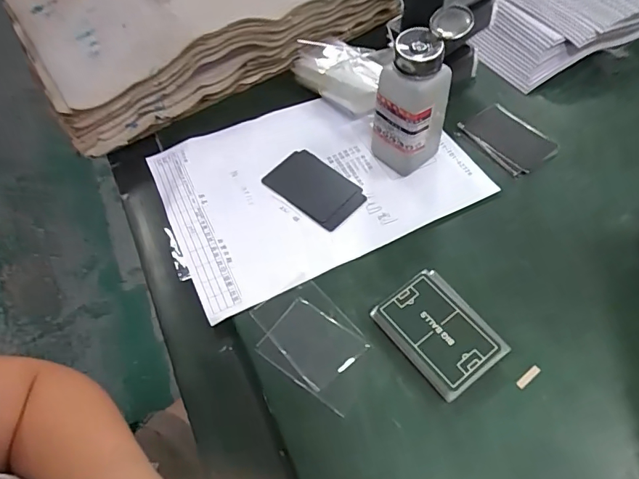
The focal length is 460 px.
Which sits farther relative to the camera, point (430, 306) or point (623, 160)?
point (623, 160)

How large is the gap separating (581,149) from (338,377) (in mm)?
347

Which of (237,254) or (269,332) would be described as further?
(237,254)

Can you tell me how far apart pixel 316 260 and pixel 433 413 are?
157mm

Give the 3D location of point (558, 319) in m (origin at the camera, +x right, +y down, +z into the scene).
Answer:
(0.195, 0.066, 0.367)

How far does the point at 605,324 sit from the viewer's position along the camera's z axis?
0.365 metres

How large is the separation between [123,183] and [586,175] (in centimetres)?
47.1

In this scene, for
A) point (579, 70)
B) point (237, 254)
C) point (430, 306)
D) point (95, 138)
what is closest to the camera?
point (430, 306)

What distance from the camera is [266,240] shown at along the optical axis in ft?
1.383

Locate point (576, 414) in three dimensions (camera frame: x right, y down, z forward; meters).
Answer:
(0.187, 0.127, 0.327)

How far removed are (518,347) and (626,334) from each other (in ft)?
0.302

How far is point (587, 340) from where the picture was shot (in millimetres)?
358

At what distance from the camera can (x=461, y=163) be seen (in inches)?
18.17

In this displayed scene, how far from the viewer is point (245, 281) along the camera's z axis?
0.401 metres

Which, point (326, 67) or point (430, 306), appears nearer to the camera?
point (430, 306)

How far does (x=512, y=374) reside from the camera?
1.124 feet

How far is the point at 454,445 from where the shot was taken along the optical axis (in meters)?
0.320

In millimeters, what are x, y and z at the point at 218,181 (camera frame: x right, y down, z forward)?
(-100, -58, 460)

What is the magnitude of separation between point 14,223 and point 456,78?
1440 mm

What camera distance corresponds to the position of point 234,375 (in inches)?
14.49

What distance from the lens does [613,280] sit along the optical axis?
0.385m

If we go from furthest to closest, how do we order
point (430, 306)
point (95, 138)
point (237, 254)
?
1. point (95, 138)
2. point (237, 254)
3. point (430, 306)

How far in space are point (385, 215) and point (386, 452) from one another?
0.675ft
